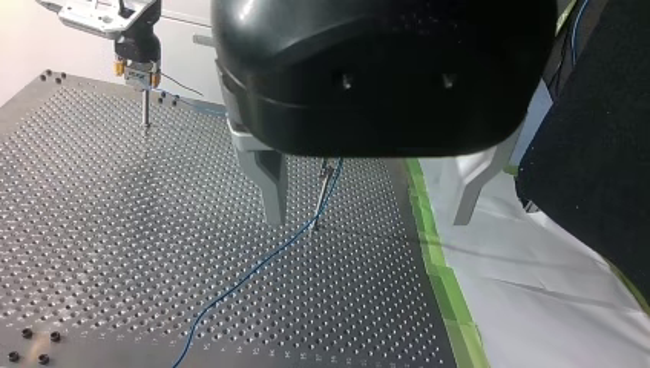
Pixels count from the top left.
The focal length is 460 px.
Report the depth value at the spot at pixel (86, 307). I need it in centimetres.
57.1 centimetres
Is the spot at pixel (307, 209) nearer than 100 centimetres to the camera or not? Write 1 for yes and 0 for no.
1
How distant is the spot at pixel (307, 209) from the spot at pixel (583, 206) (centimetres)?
60.6 centimetres
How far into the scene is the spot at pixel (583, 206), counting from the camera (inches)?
39.5 inches
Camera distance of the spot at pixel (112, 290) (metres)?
0.601 metres
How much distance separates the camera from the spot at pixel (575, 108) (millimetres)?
1006 millimetres
